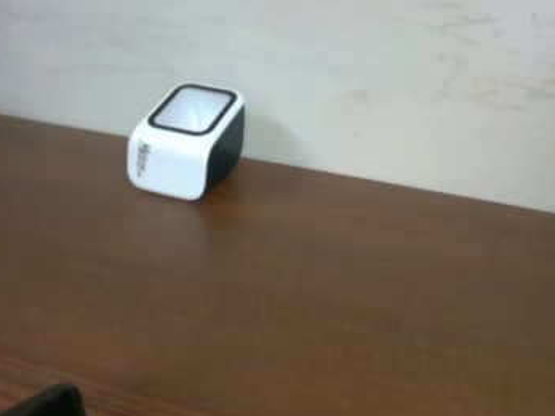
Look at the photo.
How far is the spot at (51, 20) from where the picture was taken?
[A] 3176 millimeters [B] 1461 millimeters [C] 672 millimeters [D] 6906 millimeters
C
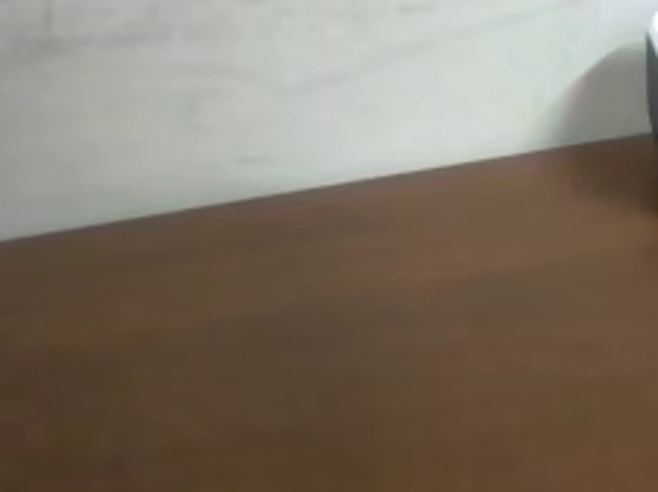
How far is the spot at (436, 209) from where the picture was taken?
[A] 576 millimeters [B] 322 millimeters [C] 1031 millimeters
A
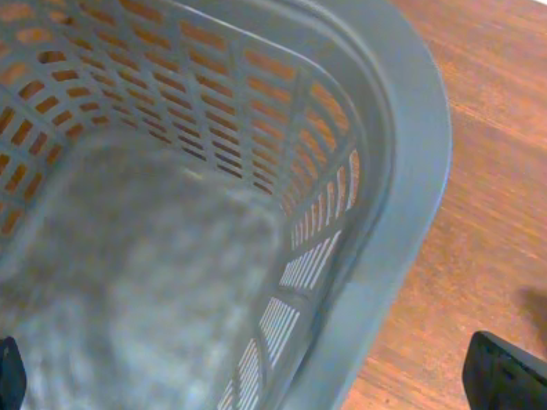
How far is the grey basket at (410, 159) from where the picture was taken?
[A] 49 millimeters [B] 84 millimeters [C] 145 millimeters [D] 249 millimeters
C
